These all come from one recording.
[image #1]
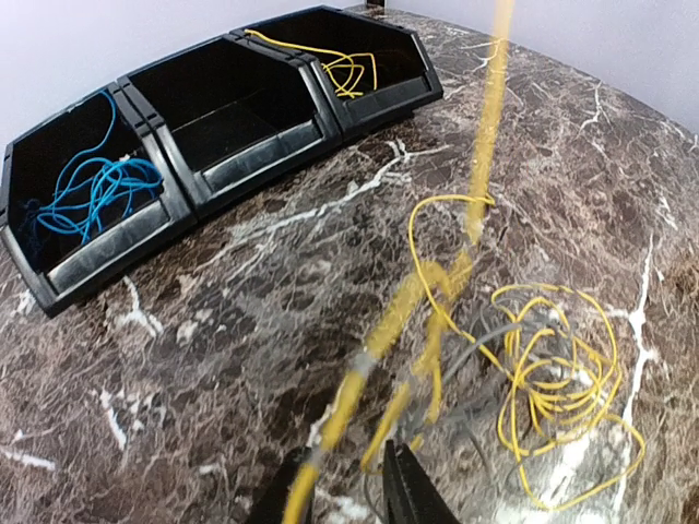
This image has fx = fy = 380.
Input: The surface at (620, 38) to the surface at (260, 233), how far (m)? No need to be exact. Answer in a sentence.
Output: Measured in 3D, the distance from the surface at (620, 38) to the surface at (260, 233) is 0.62 m.
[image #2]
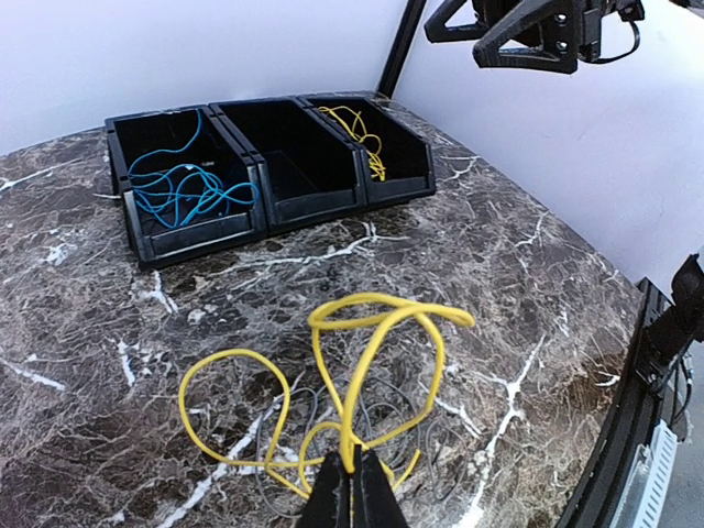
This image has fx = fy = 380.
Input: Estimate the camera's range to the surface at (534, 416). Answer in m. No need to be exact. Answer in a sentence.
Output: The distance from the camera to the surface at (534, 416) is 0.30 m.
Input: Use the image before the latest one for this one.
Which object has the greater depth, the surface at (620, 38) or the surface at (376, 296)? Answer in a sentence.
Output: When the surface at (620, 38) and the surface at (376, 296) are compared by camera distance, the farther is the surface at (620, 38).
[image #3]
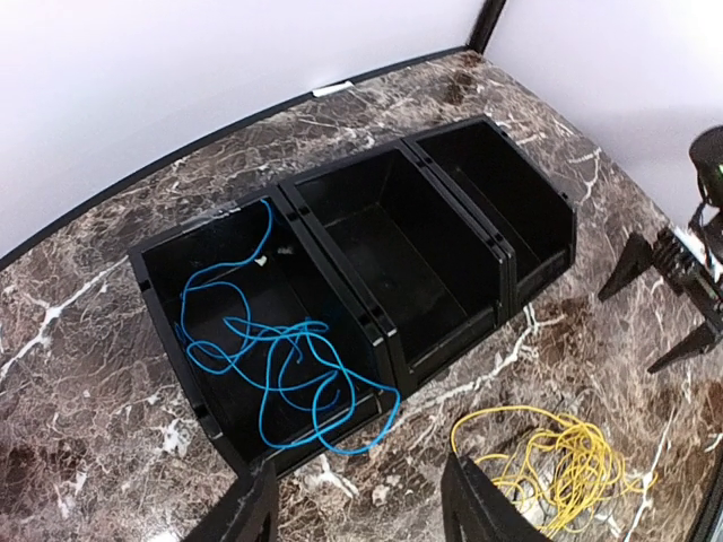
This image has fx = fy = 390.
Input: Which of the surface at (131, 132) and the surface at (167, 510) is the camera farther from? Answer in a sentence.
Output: In terms of distance to the camera, between the surface at (131, 132) and the surface at (167, 510) the larger belongs to the surface at (131, 132).
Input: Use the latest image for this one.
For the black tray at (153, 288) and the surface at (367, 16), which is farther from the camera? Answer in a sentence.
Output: Seen from the camera, of the black tray at (153, 288) and the surface at (367, 16) the further one is the surface at (367, 16).
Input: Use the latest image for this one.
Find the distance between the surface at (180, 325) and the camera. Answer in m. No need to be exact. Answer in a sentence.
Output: The surface at (180, 325) lies at roughly 0.29 m from the camera.
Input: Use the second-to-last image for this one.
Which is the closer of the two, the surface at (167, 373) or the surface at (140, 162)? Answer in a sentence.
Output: Comparing the surface at (167, 373) with the surface at (140, 162), the nearer to the camera is the surface at (167, 373).
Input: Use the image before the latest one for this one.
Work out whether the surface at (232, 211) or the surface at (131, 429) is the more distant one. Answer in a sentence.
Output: Comparing the surface at (131, 429) and the surface at (232, 211), the more distant object is the surface at (232, 211).
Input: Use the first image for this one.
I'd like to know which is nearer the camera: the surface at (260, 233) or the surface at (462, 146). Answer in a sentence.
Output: Of the surface at (260, 233) and the surface at (462, 146), the shallower in depth is the surface at (260, 233).
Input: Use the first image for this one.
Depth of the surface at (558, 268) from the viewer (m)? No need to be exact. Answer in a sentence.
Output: Seen from the camera, the surface at (558, 268) lies at a depth of 0.22 m.
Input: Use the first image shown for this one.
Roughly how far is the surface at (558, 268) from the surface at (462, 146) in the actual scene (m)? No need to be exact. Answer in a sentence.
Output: Measured in 3D, the distance from the surface at (558, 268) to the surface at (462, 146) is 0.14 m.
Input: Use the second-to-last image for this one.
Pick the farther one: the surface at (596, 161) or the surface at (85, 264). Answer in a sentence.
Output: Of the surface at (596, 161) and the surface at (85, 264), the one sitting further away is the surface at (596, 161).
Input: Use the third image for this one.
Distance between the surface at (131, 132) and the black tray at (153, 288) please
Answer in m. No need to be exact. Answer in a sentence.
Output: The surface at (131, 132) and the black tray at (153, 288) sit about 0.22 m from each other.
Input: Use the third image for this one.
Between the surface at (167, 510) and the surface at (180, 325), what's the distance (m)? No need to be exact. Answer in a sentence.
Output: The actual distance between the surface at (167, 510) and the surface at (180, 325) is close to 0.15 m.
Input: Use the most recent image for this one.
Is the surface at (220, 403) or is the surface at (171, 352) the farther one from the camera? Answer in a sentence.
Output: For the surface at (220, 403) versus the surface at (171, 352), the deeper object is the surface at (220, 403).
